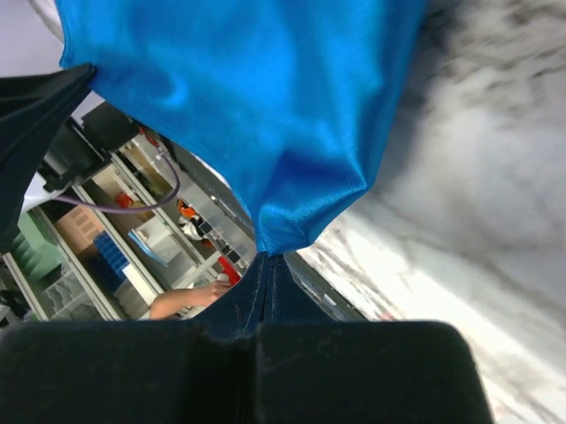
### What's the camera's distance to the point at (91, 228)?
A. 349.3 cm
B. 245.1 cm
B

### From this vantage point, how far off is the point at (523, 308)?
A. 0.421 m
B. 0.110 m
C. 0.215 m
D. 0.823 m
B

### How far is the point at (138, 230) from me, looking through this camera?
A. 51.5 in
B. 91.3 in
B

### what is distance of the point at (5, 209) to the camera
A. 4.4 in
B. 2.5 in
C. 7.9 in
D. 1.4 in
C

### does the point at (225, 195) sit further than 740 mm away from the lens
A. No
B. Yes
A

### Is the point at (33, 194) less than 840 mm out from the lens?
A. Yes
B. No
A

